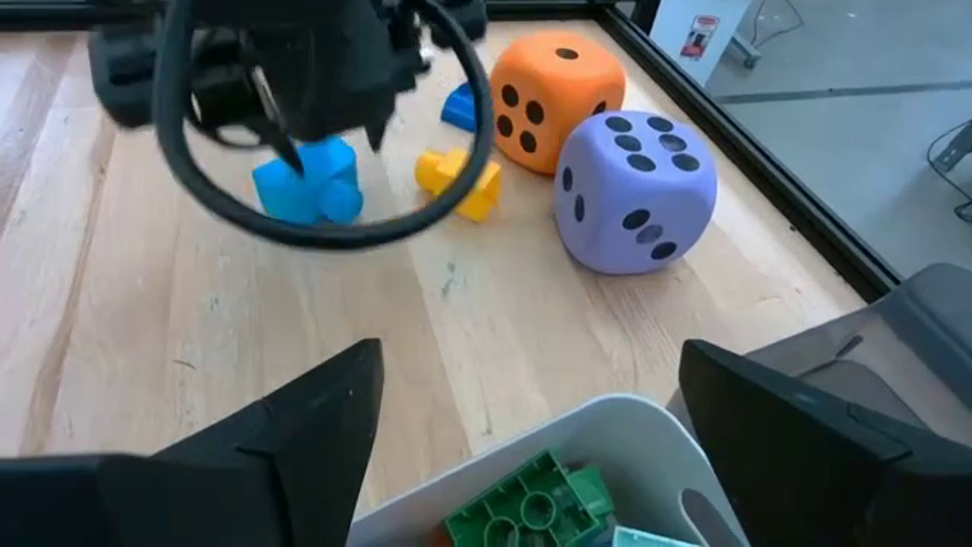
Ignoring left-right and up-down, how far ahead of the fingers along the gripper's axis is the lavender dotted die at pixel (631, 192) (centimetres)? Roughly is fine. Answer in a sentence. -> The remaining forward travel before the fingers are even with the lavender dotted die at pixel (631, 192) is 17cm.
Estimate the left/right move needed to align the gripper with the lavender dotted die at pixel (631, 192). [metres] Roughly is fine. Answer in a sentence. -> Centering the tool tip on the lavender dotted die at pixel (631, 192) calls for a sideways translation of 0.07m right.
